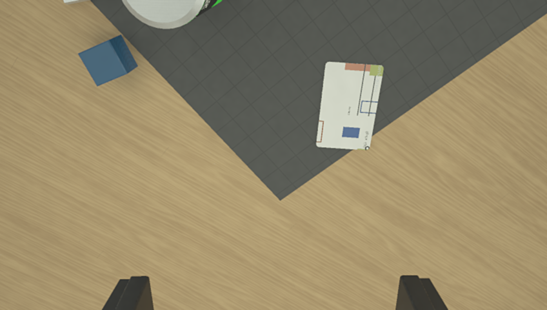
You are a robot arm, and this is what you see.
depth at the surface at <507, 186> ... 436 millimeters
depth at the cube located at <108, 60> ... 358 millimeters
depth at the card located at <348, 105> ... 401 millimeters
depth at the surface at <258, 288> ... 502 millimeters
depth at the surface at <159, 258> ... 486 millimeters
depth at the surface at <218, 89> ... 398 millimeters
